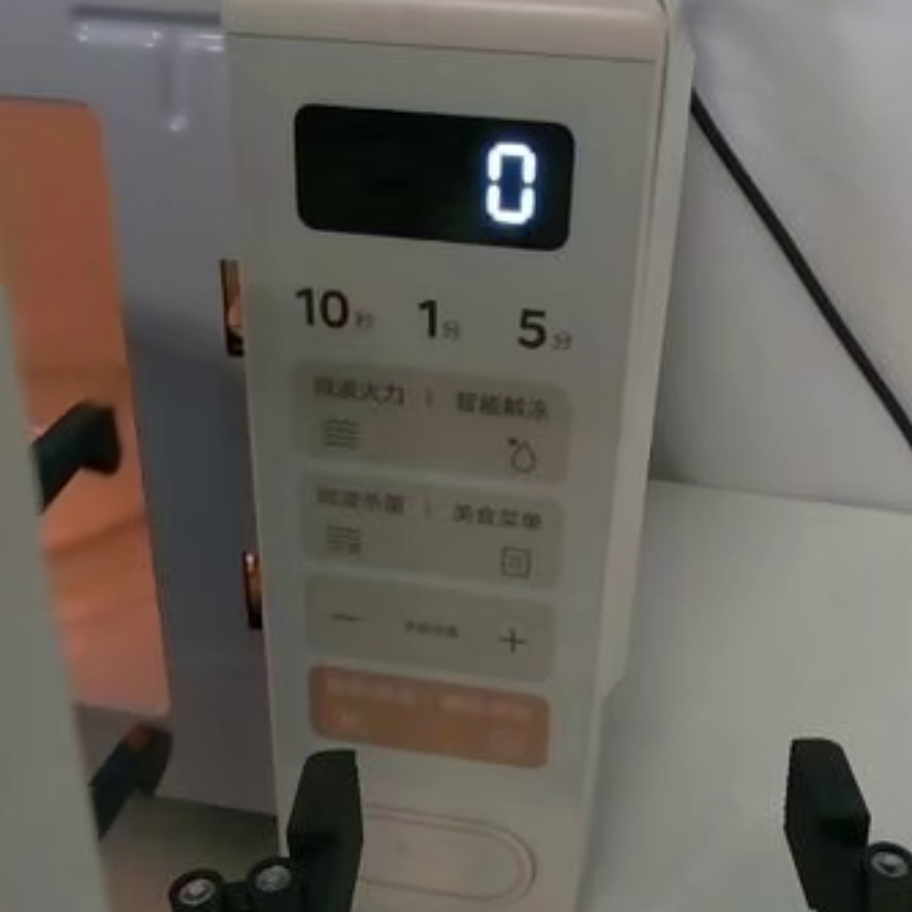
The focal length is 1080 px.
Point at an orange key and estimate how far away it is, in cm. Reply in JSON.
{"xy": [430, 719], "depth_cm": 26.7}
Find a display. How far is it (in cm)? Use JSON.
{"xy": [435, 181], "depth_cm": 20.6}
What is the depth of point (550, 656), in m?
0.252
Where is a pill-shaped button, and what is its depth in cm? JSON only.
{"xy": [430, 858], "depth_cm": 29.0}
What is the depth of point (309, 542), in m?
0.248
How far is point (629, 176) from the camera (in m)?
0.200
